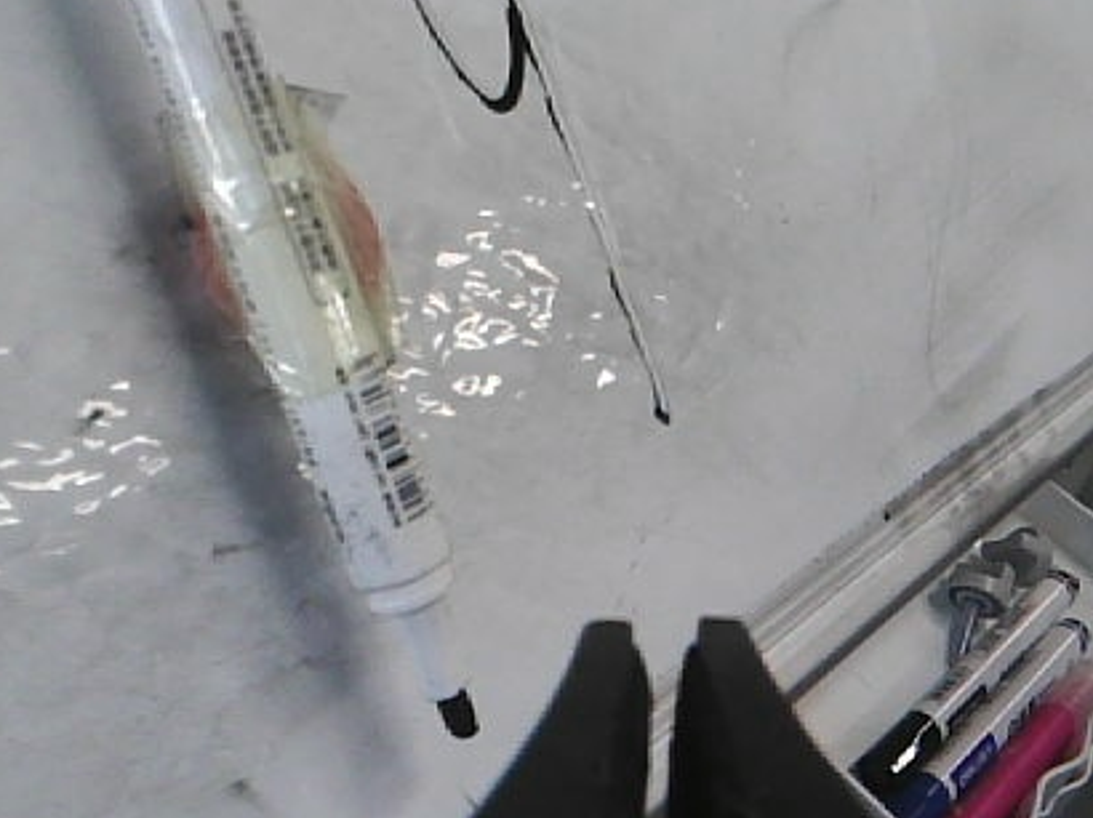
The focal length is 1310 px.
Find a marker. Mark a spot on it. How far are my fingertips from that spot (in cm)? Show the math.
Where the fingertips would meet: pixel (666, 714), depth ~ 11.6 cm
Marker: pixel (246, 155), depth ~ 17.3 cm
Ahead = object depth - fingertip depth = 17.3 - 11.6 = 5.7 cm
Right of the fingertips ~ -5.5 cm
Down from the fingertips ~ -5.7 cm
Distance = sqrt(ahead**2 + right**2 + down**2) = sqrt(5.7**2 + (-5.5)**2 + (-5.7)**2) = 9.8 cm
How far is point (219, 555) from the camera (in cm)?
18.9
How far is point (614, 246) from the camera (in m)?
0.252
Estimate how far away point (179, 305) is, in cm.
19.0
